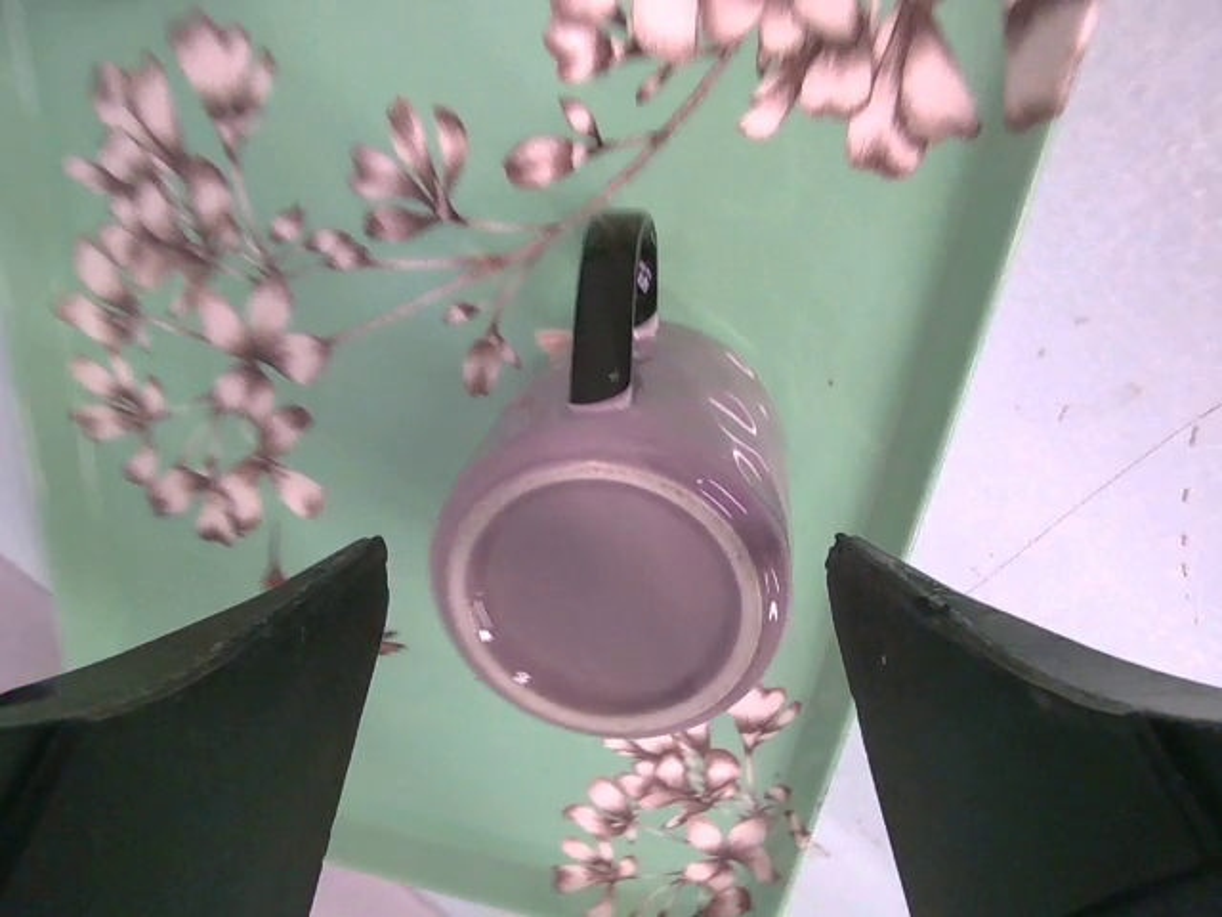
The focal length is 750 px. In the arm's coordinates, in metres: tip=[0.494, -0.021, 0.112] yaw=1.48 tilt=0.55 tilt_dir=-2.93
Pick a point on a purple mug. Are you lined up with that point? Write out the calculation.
Purple mug: at (613, 533)
Where the gripper would land: (611, 545)
Offset right in the image ≈ 0.001 m
Offset up in the image ≈ 0.003 m
Image right, in the arm's axes = (cos(yaw), sin(yaw)) = (cos(1.48), sin(1.48)) = (0.091, 0.996)
Image up, in the arm's axes = (-sin(yaw), cos(yaw)) = (-0.996, 0.091)
Move = offset right × image right + offset up × image up = 0.001 × (0.091, 0.996) + 0.003 × (-0.996, 0.091) = (-0.003, 0.001) m
Target = tip + move = (0.494, -0.021) + (-0.003, 0.001) = (0.491, -0.020) m
Length of the move = √((-0.003)² + 0.001²) = 0.003 m
Lined up (within 0.02 m)? 0.003 < 0.02, so yes
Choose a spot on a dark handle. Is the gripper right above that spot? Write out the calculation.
Dark handle: at (617, 281)
Where the gripper would land: (611, 545)
Offset right in the image ≈ -0.003 m
Offset up in the image ≈ 0.050 m
Image right, in the arm's axes = (cos(yaw), sin(yaw)) = (cos(1.48), sin(1.48)) = (0.091, 0.996)
Image up, in the arm's axes = (-sin(yaw), cos(yaw)) = (-0.996, 0.091)
Move = offset right × image right + offset up × image up = -0.003 × (0.091, 0.996) + 0.050 × (-0.996, 0.091) = (-0.050, 0.002) m
Target = tip + move = (0.494, -0.021) + (-0.050, 0.002) = (0.444, -0.019) m
Length of the move = √((-0.050)² + 0.002²) = 0.050 m
Lined up (within 0.02 m)? 0.050 ≥ 0.02, so no
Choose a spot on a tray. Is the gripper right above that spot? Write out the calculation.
Tray: at (846, 277)
Where the gripper would land: (611, 545)
Offset right in the image ≈ 0.051 m
Offset up in the image ≈ 0.044 m
Image right, in the arm's axes = (cos(yaw), sin(yaw)) = (cos(1.48), sin(1.48)) = (0.091, 0.996)
Image up, in the arm's axes = (-sin(yaw), cos(yaw)) = (-0.996, 0.091)
Move = offset right × image right + offset up × image up = 0.051 × (0.091, 0.996) + 0.044 × (-0.996, 0.091) = (-0.039, 0.055) m
Target = tip + move = (0.494, -0.021) + (-0.039, 0.055) = (0.455, 0.034) m
Length of the move = √((-0.039)² + 0.055²) = 0.067 m
Lined up (within 0.02 m)? 0.067 ≥ 0.02, so no
